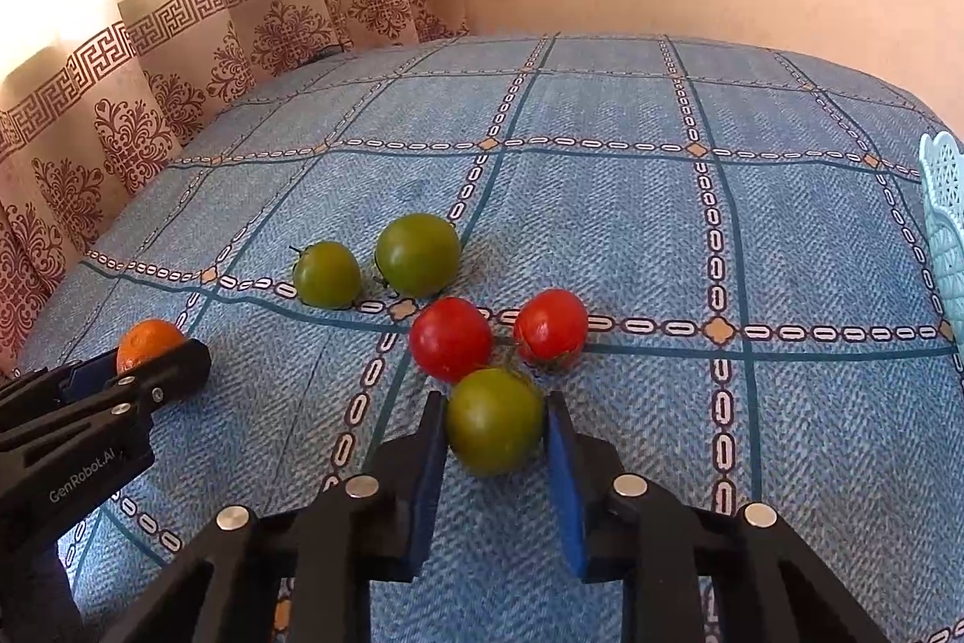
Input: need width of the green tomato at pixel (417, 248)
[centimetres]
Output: 3.4
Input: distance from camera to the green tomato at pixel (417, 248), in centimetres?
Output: 16.3
